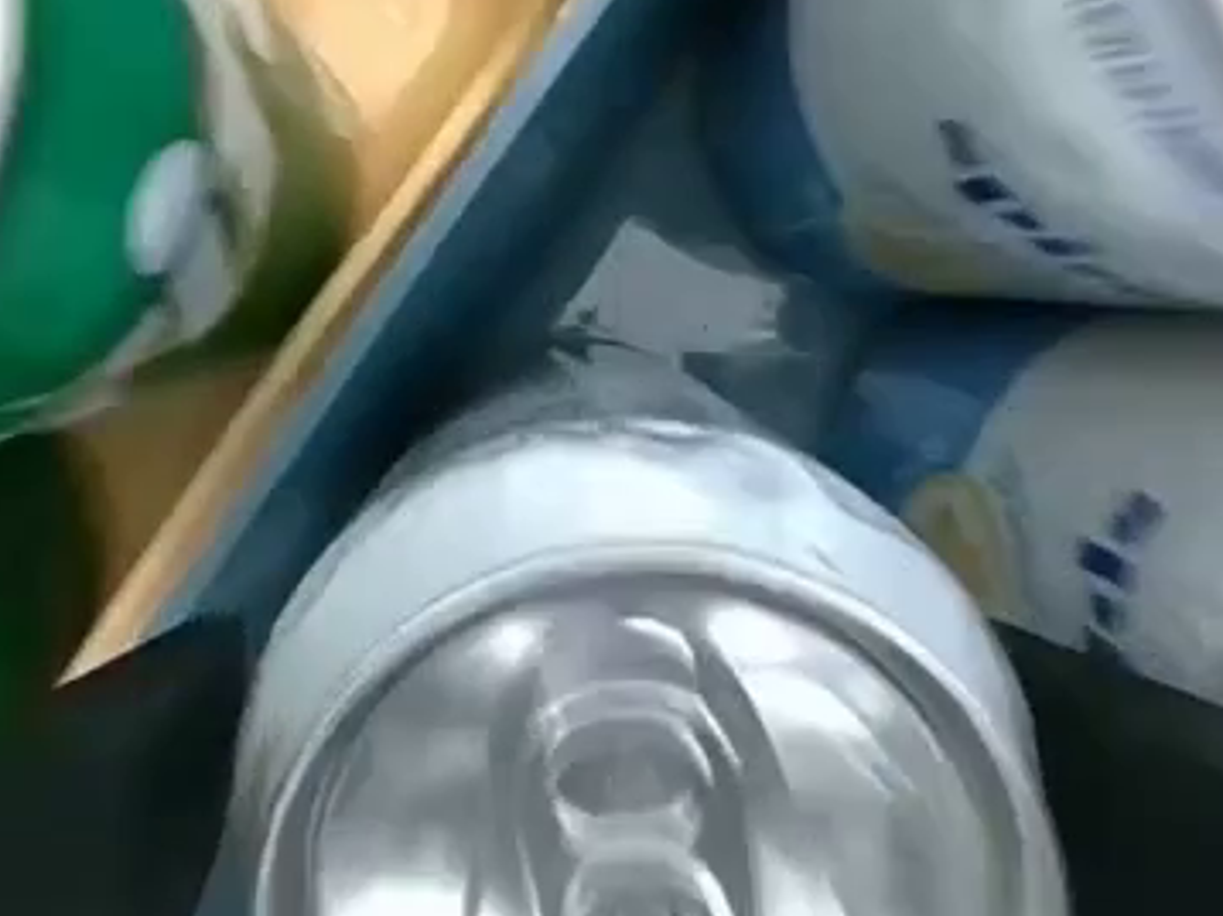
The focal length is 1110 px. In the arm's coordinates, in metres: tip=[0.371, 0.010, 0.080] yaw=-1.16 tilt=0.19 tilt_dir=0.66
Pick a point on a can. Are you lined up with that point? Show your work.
Can: at (637, 750)
Going straight down, the gripper lands at: (595, 645)
Offset right in the picture ≈ 0.001 m
Offset up in the picture ≈ 0.005 m, ignoring height (the point only appears below the landing spot because of the viewpoint)
Picture right, in the arm's axes = (cos(yaw), sin(yaw)) = (cos(-1.16), sin(-1.16)) = (0.399, -0.917)
Picture up, in the arm's axes = (-sin(yaw), cos(yaw)) = (0.917, 0.399)
Move = offset right · picture right + offset up · picture up = 0.001 · (0.399, -0.917) + 0.005 · (0.917, 0.399) = (0.005, 0.001) m
Goal = tip + move = (0.371, 0.010) + (0.005, 0.001) = (0.376, 0.011) m
Distance to move = √(0.005² + 0.001²) = 0.005 m
Lined up (within 0.02 m)? 0.005 < 0.02, so yes
